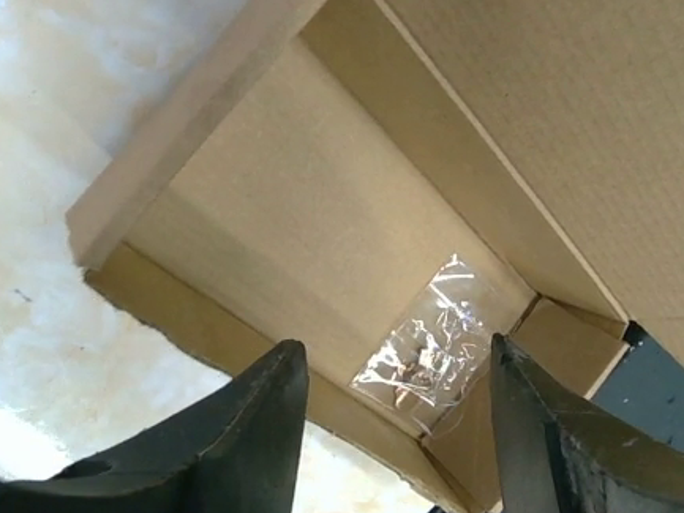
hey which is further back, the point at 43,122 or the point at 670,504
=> the point at 43,122
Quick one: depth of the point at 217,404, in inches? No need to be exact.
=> roughly 4 inches
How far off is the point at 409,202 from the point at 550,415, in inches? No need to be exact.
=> roughly 7 inches
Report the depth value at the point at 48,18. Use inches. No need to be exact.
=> roughly 8 inches
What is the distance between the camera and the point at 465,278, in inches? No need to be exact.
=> roughly 10 inches
